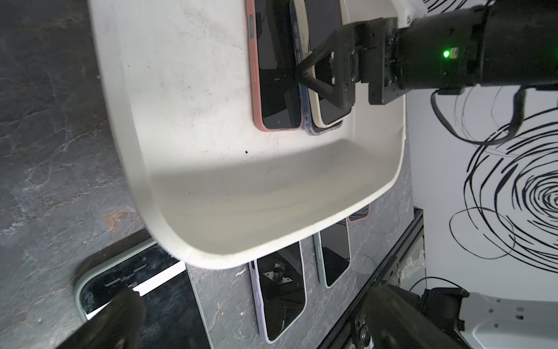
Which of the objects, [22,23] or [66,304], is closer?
[22,23]

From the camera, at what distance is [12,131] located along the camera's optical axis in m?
0.119

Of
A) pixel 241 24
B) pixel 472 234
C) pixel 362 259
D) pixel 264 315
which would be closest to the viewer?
pixel 241 24

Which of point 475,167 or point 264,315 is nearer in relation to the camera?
point 264,315

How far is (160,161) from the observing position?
182mm

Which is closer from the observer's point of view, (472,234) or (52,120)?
(52,120)

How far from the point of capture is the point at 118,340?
3.19 inches

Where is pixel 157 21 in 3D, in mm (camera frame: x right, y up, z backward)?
(-95, 111, -172)

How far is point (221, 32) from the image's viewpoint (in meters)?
0.215

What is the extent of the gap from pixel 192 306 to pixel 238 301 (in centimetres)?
6.0

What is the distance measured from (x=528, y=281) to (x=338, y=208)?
647mm

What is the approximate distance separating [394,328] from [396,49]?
0.690ft

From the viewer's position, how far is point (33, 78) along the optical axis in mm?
124

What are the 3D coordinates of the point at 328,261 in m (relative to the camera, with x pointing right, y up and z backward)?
(0.068, -0.115, -0.358)

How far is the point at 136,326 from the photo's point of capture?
0.095 m

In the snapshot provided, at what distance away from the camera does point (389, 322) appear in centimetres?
9.1

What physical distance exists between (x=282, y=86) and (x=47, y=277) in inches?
9.71

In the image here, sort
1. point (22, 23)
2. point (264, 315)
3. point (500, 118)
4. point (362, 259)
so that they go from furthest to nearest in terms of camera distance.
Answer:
point (500, 118), point (362, 259), point (264, 315), point (22, 23)

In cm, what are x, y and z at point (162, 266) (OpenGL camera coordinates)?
(-9.1, -6.6, -18.2)

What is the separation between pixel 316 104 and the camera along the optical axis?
0.289 metres

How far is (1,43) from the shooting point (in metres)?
0.113

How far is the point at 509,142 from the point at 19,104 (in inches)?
29.99

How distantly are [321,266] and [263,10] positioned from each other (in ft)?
1.003
